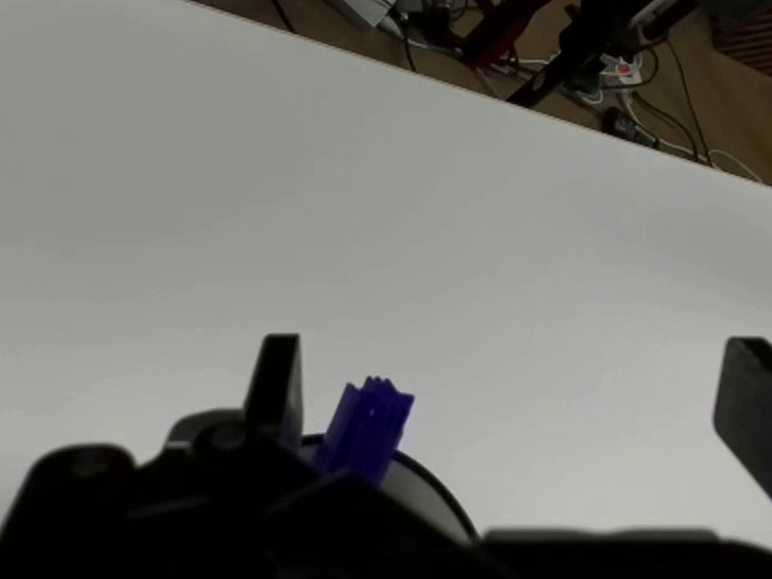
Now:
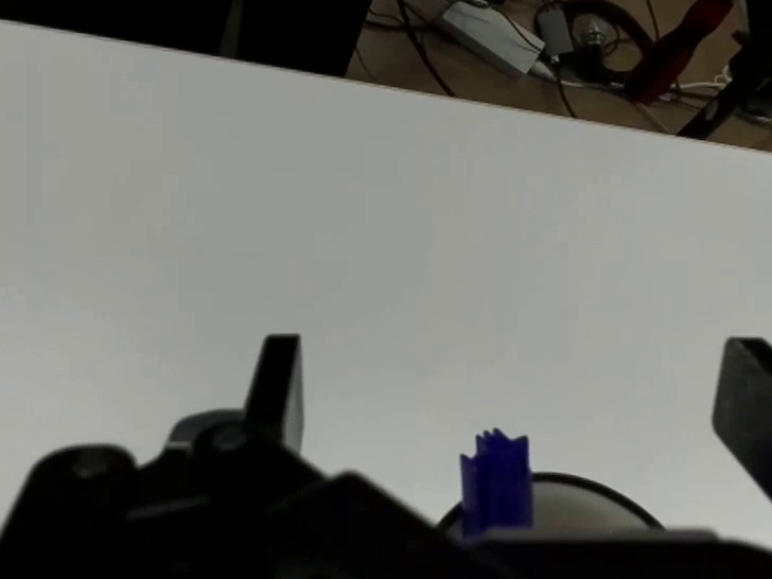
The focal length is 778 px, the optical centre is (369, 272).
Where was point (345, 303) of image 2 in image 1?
[138, 239]
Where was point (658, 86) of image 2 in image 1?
[493, 51]
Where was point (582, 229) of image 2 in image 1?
[401, 184]
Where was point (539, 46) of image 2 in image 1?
[390, 1]
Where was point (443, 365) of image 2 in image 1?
[243, 313]
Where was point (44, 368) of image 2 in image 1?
out of view
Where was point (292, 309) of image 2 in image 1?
[75, 240]
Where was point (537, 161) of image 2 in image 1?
[362, 109]
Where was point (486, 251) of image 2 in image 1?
[300, 197]
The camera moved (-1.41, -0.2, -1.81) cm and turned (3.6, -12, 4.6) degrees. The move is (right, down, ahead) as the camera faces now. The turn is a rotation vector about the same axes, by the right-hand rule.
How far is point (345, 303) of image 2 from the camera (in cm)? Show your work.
In image 1: (138, 239)
Lens distortion: small
Corrected for the turn = (138, 239) rotated by (-3.6, 12, -4.6) degrees = (307, 300)
Parallax in x = 307 - 345 = -38 px
Pixels from centre = 307 - 369 = -62 px
Depth = (focal length × move right - pixels from centre × move ahead) / parallax = (778 × (-1.41) - (-62) × (-1.81)) / (-38) = (-1096.98 - 112.22) / (-38) = -1209.2 / (-38) = 31.8 cm
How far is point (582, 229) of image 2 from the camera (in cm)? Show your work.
In image 1: (401, 184)
Lens distortion: small
Corrected for the turn = (401, 184) rotated by (-3.6, 12, -4.6) degrees = (562, 222)
Parallax in x = 562 - 582 = -20 px
Pixels from centre = 562 - 369 = 193 px
Depth = (focal length × move right - pixels from centre × move ahead) / parallax = (778 × (-1.41) - 193 × (-1.81)) / (-20) = (-1096.98 - (-349.33)) / (-20) = -747.65 / (-20) = 37.4 cm
